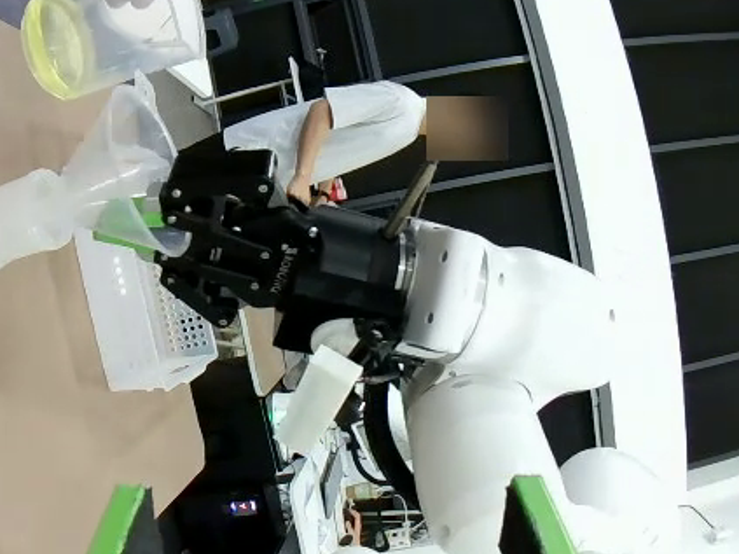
[request] Please tell me the depth of pixel <500, 408> as seen from the camera. Round it.
[reply] 0.4 m.
[request] pixel <731, 313> further than 3 m from cam
[reply] Yes.
[request] Pixel <441, 46> to pixel <731, 313>, how far? Round it.
[reply] 3.0 m.
[request] quick q: pixel <441, 46> under 12 m from the cam?
[reply] Yes.
[request] Pixel <172, 331> is less than 2 m from camera, true?
[reply] Yes.
[request] Give me the depth of pixel <479, 46>. Round it.
[reply] 4.7 m.
